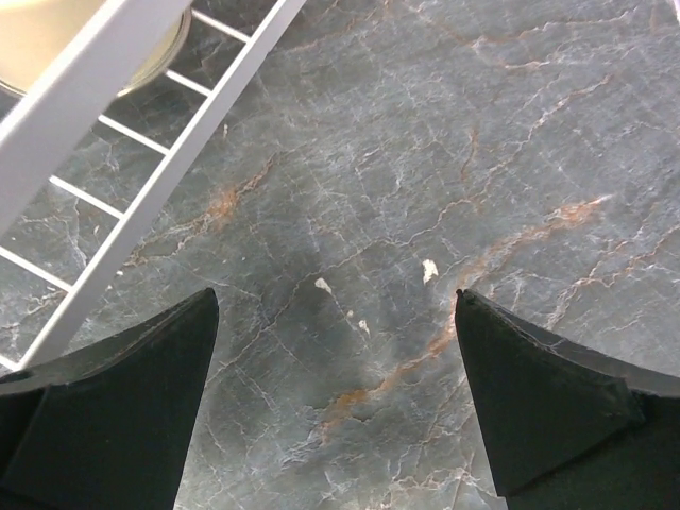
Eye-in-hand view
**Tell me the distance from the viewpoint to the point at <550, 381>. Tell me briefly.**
Its depth is about 8.4 centimeters.

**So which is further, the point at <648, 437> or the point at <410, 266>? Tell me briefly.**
The point at <410, 266>, by depth.

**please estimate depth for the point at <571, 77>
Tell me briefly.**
Approximately 21.8 centimeters.

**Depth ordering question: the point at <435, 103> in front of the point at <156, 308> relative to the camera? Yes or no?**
No

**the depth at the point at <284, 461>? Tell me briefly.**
The point at <284, 461> sits about 16.0 centimeters away.

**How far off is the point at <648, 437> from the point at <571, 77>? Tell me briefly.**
Around 21.6 centimeters.

